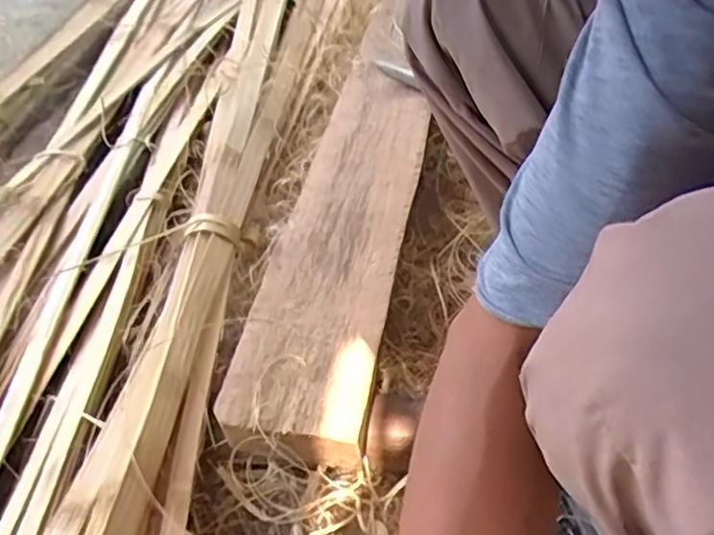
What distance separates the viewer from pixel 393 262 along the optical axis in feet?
2.086

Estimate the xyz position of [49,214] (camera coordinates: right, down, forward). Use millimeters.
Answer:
(-386, -67, 804)

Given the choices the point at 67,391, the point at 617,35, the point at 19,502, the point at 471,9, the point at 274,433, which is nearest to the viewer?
the point at 617,35

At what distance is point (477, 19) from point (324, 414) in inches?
12.67

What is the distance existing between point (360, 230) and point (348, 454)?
23.4 centimetres

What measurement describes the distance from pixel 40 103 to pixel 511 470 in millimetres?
987

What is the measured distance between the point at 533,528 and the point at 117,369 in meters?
0.500

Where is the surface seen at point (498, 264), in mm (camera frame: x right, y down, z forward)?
(64, -2, 289)

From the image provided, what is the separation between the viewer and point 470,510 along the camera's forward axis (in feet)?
0.862

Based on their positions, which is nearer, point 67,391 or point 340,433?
point 340,433

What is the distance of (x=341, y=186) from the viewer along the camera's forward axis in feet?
2.340

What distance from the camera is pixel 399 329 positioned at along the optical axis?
697 mm

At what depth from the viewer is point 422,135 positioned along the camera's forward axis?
778 mm

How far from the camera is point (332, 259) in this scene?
2.093 ft

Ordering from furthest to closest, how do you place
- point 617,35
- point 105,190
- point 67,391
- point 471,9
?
point 105,190 → point 67,391 → point 471,9 → point 617,35

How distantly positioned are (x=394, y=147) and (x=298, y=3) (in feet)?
1.460

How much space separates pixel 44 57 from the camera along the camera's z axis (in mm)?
932

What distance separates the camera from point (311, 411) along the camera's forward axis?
0.527 meters

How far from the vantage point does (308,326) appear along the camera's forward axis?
0.585m

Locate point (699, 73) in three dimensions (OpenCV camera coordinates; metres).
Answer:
(0.126, -0.071, 0.235)

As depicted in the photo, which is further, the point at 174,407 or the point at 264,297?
the point at 264,297

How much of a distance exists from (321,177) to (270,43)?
0.326 m

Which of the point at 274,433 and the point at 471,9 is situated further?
the point at 274,433
